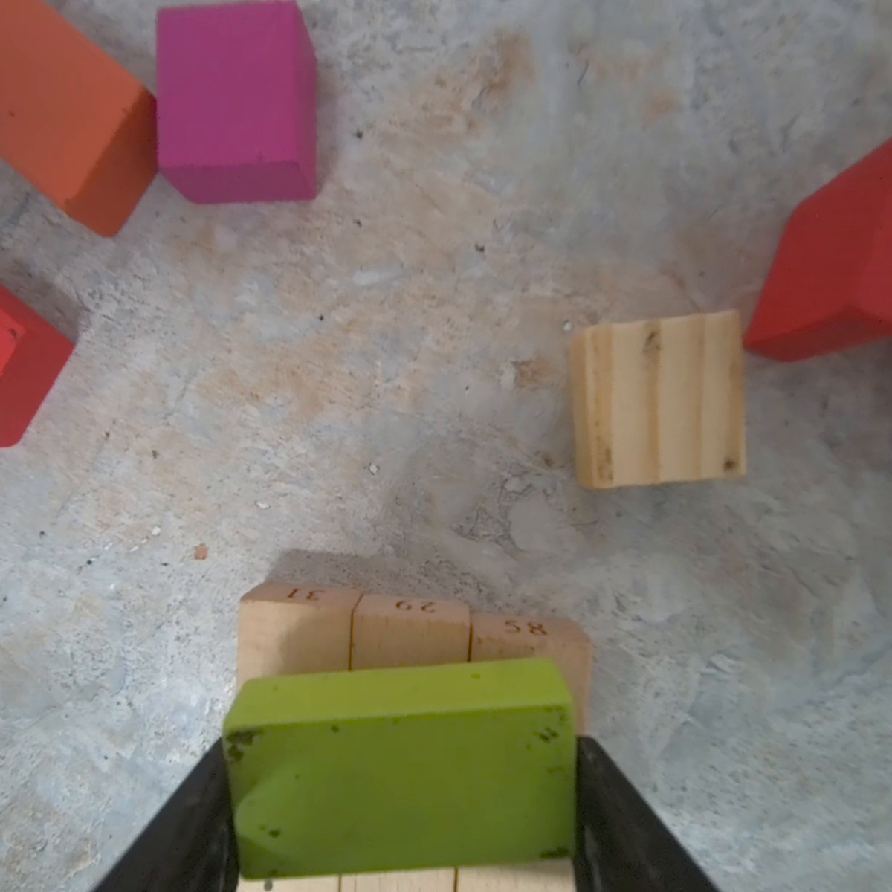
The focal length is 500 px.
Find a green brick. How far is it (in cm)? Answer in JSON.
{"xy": [390, 769], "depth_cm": 8.2}
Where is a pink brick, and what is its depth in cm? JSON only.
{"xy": [236, 69], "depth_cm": 10.0}
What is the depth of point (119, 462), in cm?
12.3
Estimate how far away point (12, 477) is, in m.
0.126
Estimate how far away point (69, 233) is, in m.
0.121
